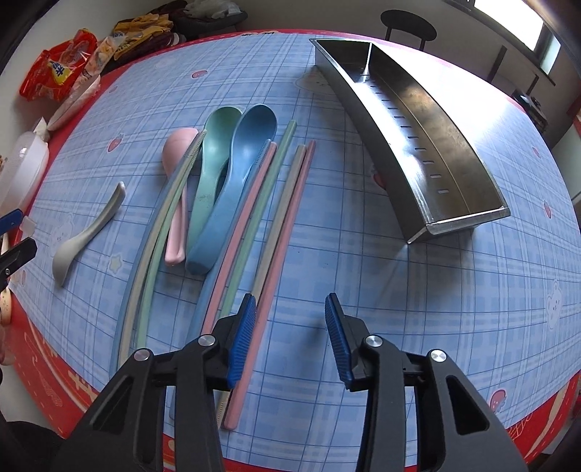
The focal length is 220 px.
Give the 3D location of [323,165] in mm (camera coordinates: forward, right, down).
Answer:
(170, 27, -61)

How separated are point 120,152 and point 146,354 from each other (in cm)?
25.1

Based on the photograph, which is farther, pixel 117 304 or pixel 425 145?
pixel 425 145

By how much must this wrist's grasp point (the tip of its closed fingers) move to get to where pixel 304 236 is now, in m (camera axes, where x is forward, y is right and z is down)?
(0.021, 0.010, -0.040)

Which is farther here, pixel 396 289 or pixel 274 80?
pixel 274 80

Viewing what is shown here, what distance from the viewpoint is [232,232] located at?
13.8 centimetres

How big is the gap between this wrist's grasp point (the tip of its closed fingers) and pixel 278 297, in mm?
11

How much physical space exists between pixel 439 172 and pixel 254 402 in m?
0.236

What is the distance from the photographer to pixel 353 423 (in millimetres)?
105

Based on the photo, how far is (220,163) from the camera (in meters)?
0.160

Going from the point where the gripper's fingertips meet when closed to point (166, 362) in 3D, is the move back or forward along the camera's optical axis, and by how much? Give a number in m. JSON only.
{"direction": "back", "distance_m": 0.063}

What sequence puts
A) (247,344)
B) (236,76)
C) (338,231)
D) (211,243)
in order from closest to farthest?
1. (247,344)
2. (211,243)
3. (338,231)
4. (236,76)

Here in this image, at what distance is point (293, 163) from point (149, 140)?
17.1 centimetres

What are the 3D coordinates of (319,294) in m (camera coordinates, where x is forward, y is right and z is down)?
(0.137, 0.019, 0.033)

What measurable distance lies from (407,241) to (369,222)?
31 mm

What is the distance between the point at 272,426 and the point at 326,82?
33.2cm

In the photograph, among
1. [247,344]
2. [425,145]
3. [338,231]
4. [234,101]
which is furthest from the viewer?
[234,101]

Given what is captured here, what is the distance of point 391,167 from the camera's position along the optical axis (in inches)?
5.33

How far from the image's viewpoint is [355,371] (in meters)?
0.065

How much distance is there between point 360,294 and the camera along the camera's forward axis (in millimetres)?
135

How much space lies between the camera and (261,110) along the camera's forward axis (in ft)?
0.539

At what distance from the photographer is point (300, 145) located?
0.570 feet

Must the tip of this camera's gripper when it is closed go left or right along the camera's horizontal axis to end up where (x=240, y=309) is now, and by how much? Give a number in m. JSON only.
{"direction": "left", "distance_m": 0.024}

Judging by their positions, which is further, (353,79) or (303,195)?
(353,79)

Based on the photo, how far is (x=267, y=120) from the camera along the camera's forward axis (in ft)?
0.558

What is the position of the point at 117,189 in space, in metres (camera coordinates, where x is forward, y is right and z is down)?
(0.156, -0.157, -0.048)

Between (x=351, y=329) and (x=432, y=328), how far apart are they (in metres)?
0.084
